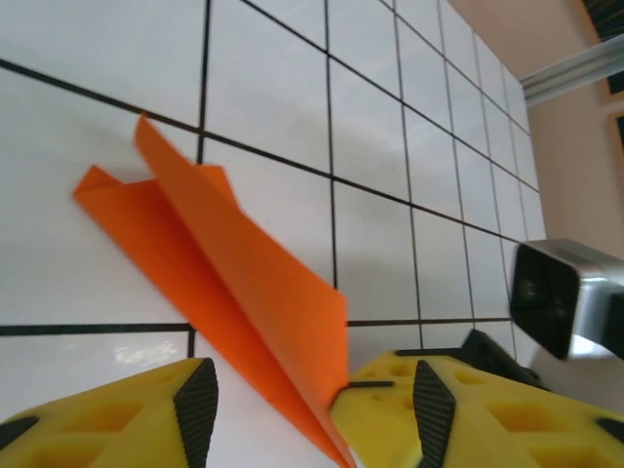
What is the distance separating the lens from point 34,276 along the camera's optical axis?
0.466 ft

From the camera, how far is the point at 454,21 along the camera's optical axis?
19.45 inches

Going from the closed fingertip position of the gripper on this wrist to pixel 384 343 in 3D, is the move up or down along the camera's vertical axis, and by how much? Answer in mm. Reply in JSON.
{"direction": "down", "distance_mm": 43}

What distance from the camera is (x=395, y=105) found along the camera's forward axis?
34.9 centimetres

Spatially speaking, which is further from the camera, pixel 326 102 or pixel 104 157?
pixel 326 102

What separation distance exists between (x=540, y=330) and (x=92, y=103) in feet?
0.715

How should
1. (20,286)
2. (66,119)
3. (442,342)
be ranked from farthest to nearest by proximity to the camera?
(442,342) → (66,119) → (20,286)

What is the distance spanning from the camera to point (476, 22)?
541 millimetres

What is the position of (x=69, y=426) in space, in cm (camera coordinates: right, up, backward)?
(-3.9, -3.1, -6.2)

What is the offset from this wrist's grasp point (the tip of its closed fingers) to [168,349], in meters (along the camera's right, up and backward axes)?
(-0.065, -0.016, -0.078)

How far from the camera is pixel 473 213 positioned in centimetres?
42.7

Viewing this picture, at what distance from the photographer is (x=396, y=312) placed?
295 millimetres

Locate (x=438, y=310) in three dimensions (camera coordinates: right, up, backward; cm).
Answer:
(11.3, -6.5, -33.8)

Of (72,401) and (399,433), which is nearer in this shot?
(72,401)

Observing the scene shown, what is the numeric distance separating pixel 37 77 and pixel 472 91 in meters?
0.481

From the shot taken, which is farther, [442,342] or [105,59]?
[442,342]

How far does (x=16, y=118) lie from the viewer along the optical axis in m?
0.147

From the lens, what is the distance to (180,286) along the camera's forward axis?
179mm

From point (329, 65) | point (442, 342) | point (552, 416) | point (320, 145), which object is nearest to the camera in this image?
point (552, 416)

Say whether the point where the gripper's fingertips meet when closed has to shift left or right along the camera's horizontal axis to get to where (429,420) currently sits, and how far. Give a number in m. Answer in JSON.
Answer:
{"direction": "right", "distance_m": 0.025}

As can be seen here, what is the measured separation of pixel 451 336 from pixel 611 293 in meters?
0.220

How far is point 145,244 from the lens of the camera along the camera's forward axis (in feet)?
0.562

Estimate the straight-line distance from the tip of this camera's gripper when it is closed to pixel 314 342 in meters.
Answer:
0.057

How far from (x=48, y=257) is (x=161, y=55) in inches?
4.49

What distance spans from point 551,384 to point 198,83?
0.229 m

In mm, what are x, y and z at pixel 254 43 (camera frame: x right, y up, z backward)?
(-35, 121, -241)

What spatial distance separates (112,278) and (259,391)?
0.303 feet
